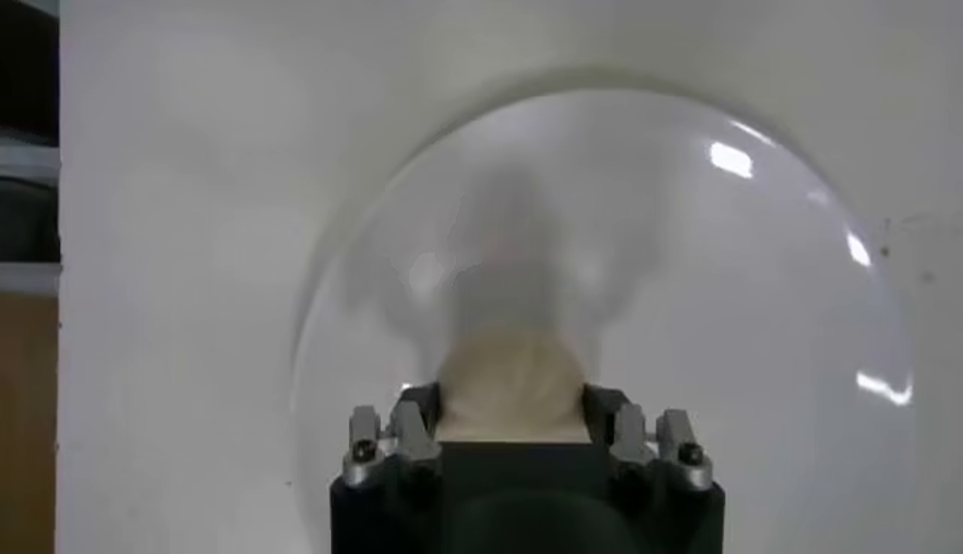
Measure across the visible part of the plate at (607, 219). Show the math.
Real size ≈ 30.7 cm
Edges: (308, 318), (901, 324)
Size in pixels = √((901 − 308)² + (324 − 318)²) = 593 px
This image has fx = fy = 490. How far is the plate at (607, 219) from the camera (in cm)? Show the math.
Distance = focal length × real size / size in pixels = 490 × 30.7 / 593 = 25.4 cm
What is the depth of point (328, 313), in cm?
23.3
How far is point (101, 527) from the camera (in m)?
0.24
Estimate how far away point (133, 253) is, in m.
0.24
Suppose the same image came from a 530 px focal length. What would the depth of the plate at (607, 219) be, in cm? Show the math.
Distance = focal length × real size / size in pixels = 530 × 30.7 / 593 = 27.4 cm
